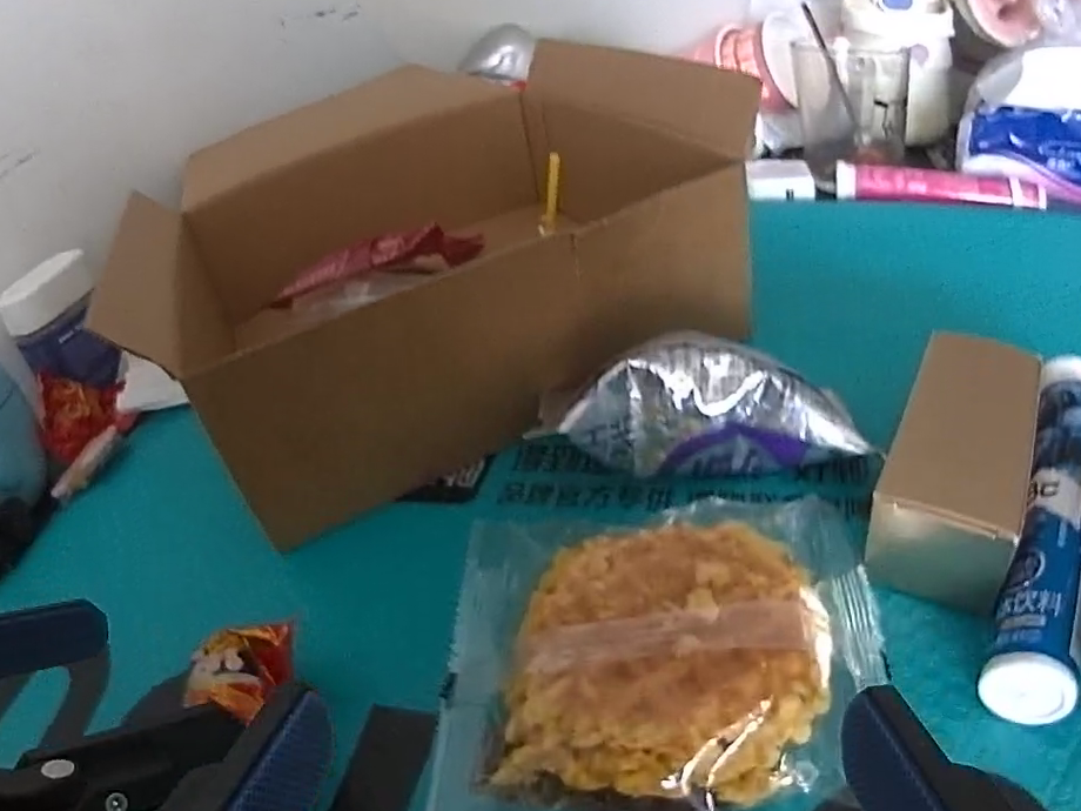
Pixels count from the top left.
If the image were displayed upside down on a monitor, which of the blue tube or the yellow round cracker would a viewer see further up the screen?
The yellow round cracker.
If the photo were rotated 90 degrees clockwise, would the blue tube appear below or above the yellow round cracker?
Below.
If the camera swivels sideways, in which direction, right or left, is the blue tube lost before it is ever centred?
Left.
